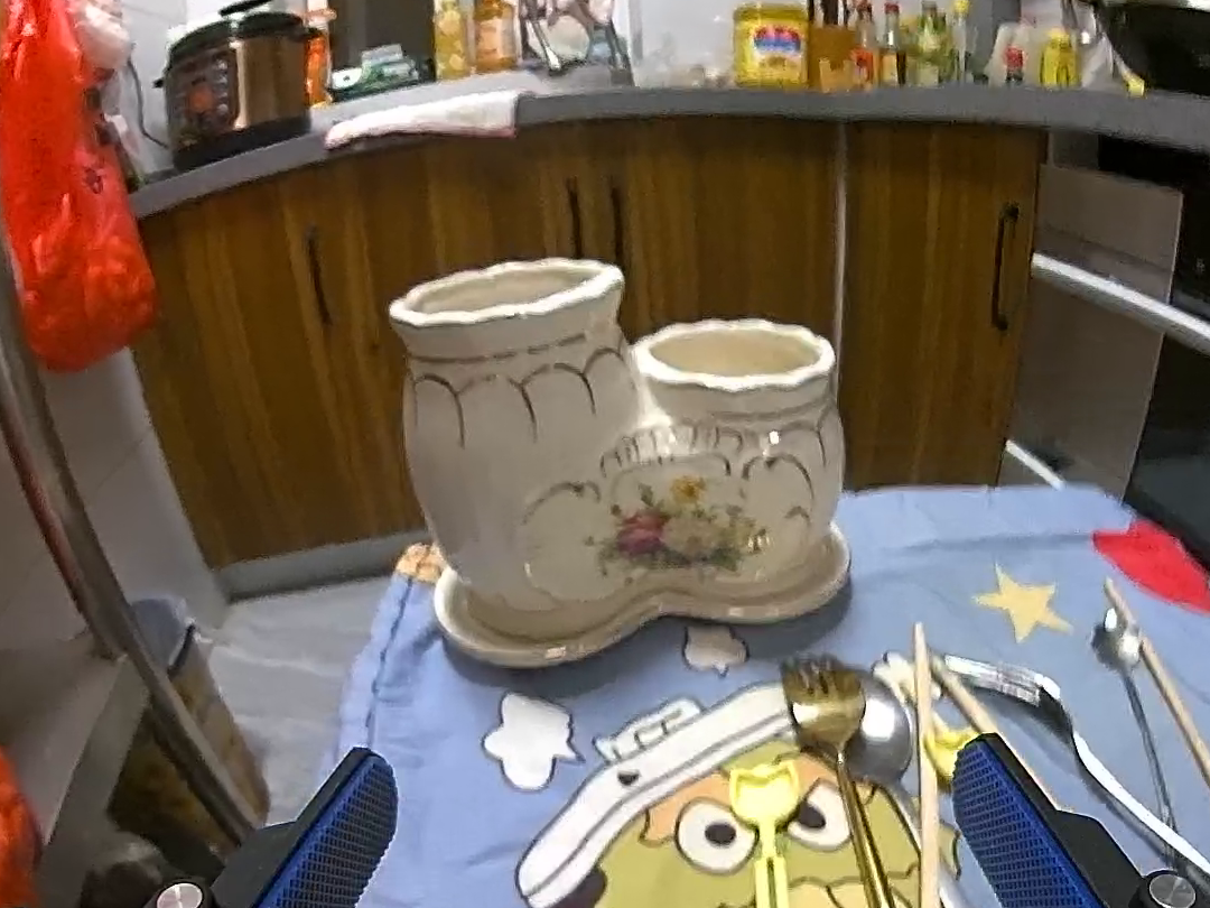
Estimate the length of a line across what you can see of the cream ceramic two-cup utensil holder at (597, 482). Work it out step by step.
Physical size ≈ 16.3 cm
Opposite edges: (411, 477), (841, 425)
Size in the image = √((841 − 411)² + (477 − 425)²) = 433 px
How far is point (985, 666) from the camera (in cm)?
27.5
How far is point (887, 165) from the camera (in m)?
0.844
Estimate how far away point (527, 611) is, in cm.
26.5
